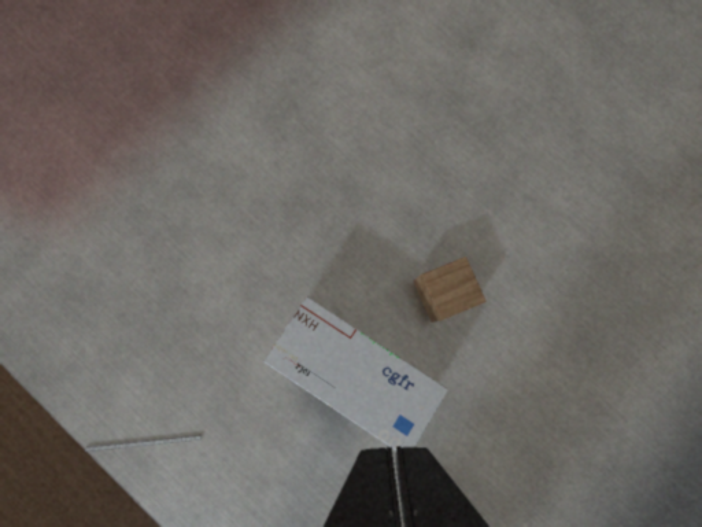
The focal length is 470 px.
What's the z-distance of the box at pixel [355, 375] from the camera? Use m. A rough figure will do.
Roughly 0.30 m from the viewpoint.
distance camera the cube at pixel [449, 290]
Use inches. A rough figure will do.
Somewhere near 13 in.
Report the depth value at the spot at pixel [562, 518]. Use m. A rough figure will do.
It's roughly 0.35 m from the lens.
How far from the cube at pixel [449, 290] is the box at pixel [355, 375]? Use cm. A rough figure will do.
9 cm
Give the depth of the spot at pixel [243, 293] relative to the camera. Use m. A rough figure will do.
0.37 m or so.
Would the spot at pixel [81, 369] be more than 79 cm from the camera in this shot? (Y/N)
N
